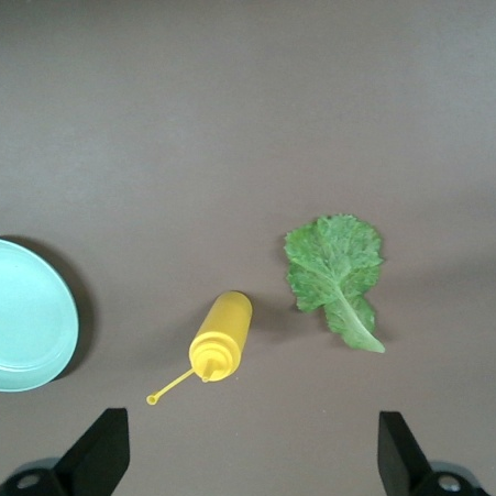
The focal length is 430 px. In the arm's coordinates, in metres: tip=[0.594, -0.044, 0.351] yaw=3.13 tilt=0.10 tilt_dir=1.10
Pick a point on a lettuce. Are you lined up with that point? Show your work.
Lettuce: pixel (334, 269)
Going straight down, the gripper lands at: (285, 255)
Offset right in the image ≈ 0.056 m
Offset up in the image ≈ -0.013 m
Image right, in the arm's axes = (cos(yaw), sin(yaw)) = (cos(3.13), sin(3.13)) = (-1.000, 0.012)
Image up, in the arm's axes = (-sin(yaw), cos(yaw)) = (-0.012, -1.000)
Move = offset right × image right + offset up × image up = 0.056 × (-1.000, 0.012) + (-0.013) × (-0.012, -1.000) = (-0.056, 0.014) m
Target = tip + move = (0.594, -0.044) + (-0.056, 0.014) = (0.538, -0.030) m
Length of the move = √((-0.056)² + 0.014²) = 0.058 m
Lined up (within 0.02 m)? 0.058 ≥ 0.02, so no
